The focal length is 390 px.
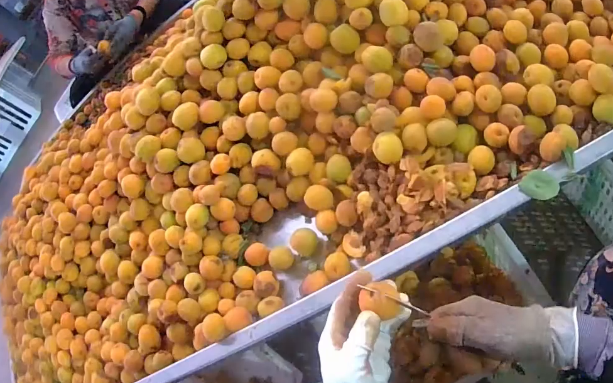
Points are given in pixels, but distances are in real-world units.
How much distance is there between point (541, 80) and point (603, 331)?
0.349 metres

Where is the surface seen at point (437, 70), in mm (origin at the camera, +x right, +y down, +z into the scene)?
(187, -184, 530)

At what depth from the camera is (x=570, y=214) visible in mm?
766

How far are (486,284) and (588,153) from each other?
1.194 ft

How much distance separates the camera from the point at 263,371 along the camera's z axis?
92.0 centimetres

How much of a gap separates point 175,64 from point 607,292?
0.765m

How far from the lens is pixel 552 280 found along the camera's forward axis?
2.369 ft

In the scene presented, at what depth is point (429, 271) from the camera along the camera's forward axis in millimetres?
748

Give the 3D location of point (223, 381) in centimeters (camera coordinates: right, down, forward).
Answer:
(-24.1, 51.3, 95.7)

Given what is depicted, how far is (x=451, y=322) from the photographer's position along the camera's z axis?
12.12 inches

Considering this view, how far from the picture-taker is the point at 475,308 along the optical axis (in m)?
0.319

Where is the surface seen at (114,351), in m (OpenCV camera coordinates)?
(-0.369, 0.280, 0.611)

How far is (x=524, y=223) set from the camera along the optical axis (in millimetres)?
804

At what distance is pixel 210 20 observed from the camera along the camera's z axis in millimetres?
633

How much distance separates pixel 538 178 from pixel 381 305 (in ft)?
0.817

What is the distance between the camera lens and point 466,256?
72.6 cm

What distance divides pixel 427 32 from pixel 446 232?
0.285 metres

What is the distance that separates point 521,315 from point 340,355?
17.2 cm
